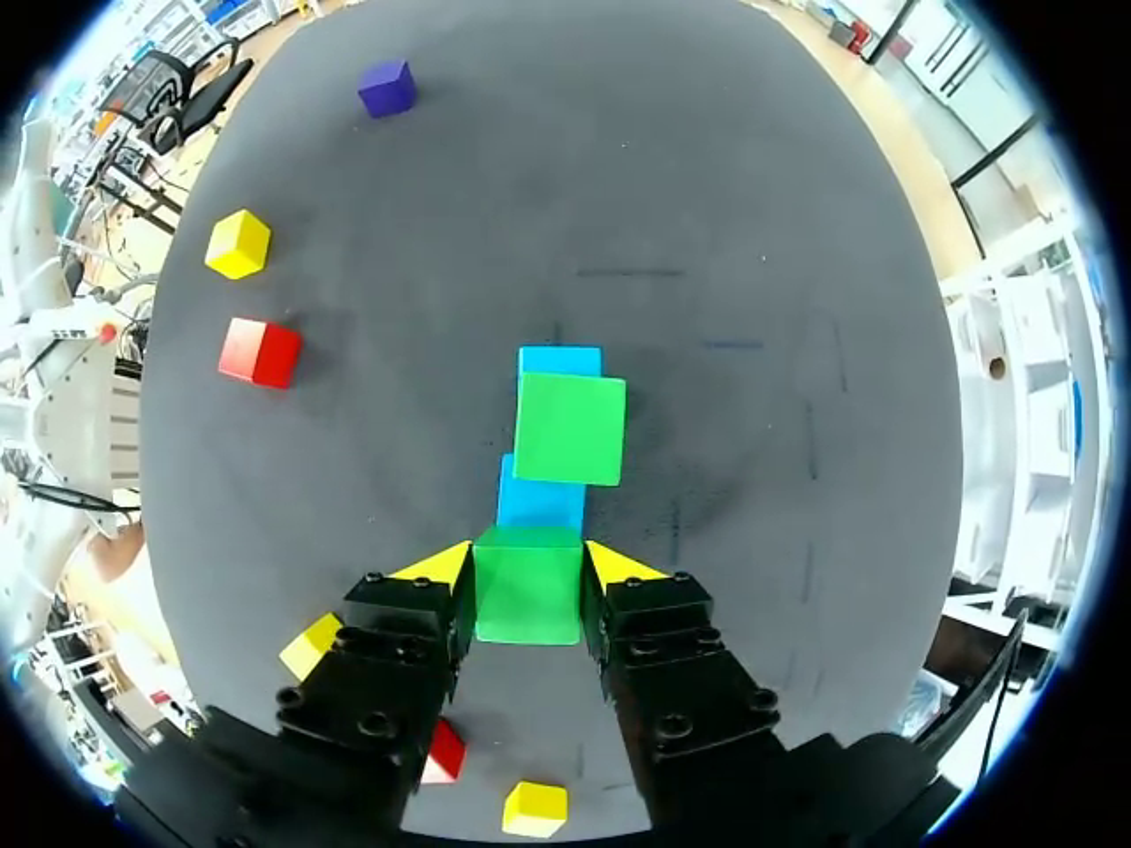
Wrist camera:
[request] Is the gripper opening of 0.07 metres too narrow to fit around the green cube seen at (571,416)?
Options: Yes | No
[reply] No
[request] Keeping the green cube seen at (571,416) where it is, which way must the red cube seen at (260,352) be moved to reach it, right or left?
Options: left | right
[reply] right
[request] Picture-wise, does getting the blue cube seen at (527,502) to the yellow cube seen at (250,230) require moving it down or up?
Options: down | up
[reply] up
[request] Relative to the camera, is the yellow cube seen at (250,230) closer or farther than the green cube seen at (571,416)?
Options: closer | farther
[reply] farther
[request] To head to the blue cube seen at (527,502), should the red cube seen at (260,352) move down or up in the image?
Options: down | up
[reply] down
